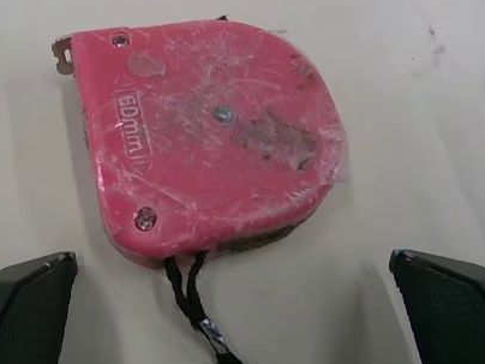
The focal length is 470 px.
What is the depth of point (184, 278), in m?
0.102
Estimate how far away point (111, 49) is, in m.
0.108
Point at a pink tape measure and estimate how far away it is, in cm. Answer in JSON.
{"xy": [214, 137], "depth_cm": 10.0}
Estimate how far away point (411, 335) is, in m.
0.103
